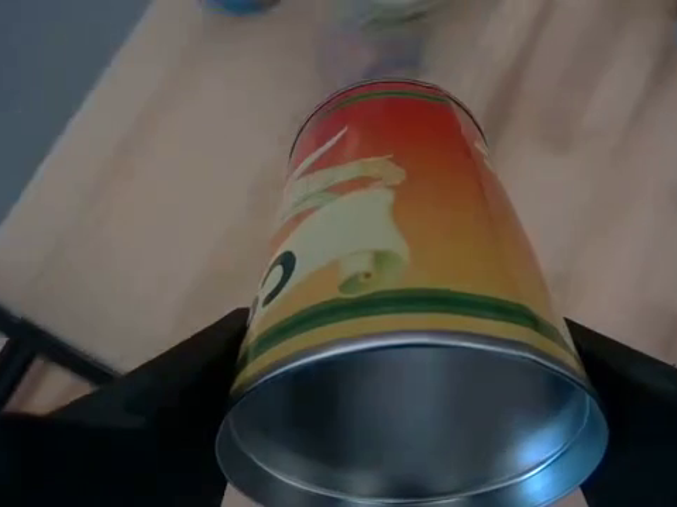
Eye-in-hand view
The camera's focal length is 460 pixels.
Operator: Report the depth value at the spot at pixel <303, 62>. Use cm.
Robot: Estimated at 30.0 cm.
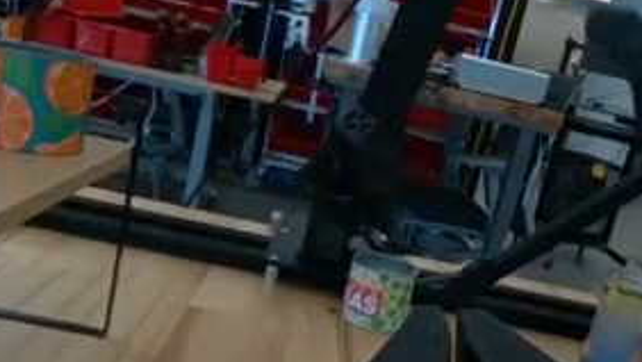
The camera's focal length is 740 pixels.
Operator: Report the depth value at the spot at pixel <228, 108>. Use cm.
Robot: Estimated at 356.6 cm.
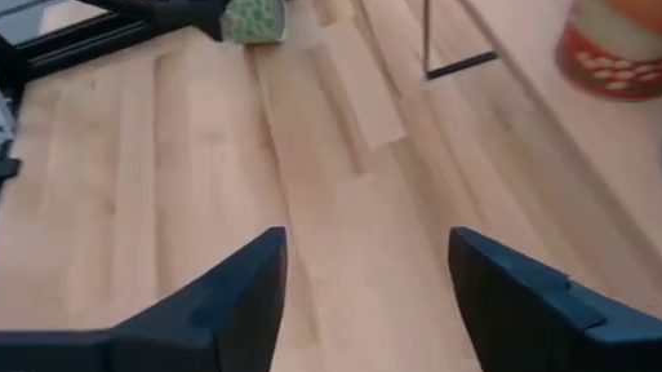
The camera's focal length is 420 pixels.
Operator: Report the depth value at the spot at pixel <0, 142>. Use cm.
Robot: Estimated at 54.0 cm.
